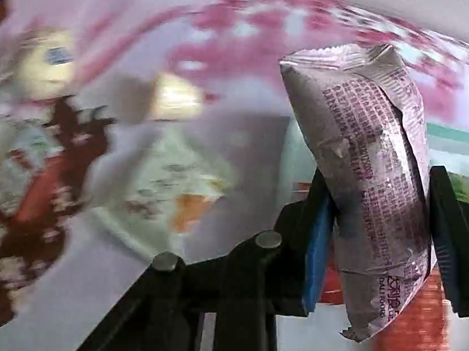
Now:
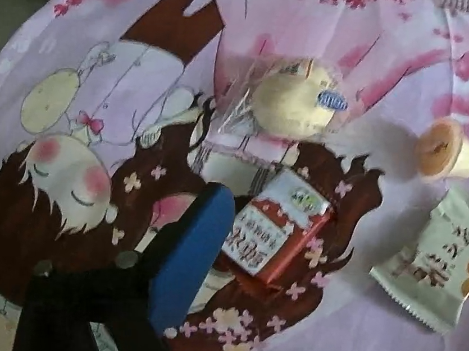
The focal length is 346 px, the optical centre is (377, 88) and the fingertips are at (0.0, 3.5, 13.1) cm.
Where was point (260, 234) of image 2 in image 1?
[13, 185]
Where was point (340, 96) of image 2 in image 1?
[65, 53]
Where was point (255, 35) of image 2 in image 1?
[30, 16]
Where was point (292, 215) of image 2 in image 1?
[32, 162]
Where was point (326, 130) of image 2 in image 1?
[72, 87]
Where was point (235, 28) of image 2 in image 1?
[16, 13]
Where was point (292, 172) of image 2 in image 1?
[38, 128]
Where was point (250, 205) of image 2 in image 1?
[6, 160]
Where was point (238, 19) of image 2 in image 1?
[21, 5]
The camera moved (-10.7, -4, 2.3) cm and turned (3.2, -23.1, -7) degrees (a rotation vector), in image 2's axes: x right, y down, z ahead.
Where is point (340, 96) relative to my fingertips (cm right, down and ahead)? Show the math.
Same point in image 1: (65, 53)
Lens distortion: too large to triangulate
Depth by eye ≈ 21.2 cm
Right of the camera = (x - centre x) · depth / focal length = (340 - 377) · 21.2 / 346 = -2.3 cm
Down from the camera = (y - centre y) · depth / focal length = (96 - 88) · 21.2 / 346 = 0.5 cm
From the fingertips = (right, down, depth) - fingertips = (-2.3, 0.5, 21.2) - (0.0, 3.5, 13.1) = (-2.3, -3.0, 8.1) cm
If I closed now, would that point be between the fingertips? no
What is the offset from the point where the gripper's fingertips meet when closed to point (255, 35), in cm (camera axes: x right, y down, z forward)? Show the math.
Same point in image 1: (30, 16)
Lens distortion: too large to triangulate
Depth by eye ≈ 27.9 cm
Right of the camera ≈ -10.4 cm
Down from the camera ≈ -4.5 cm
From the fingertips = (right, down, depth) - fingertips = (-10.4, -4.5, 27.9) - (0.0, 3.5, 13.1) = (-10.4, -8.0, 14.8) cm
If I closed now, would that point be between the fingertips? no
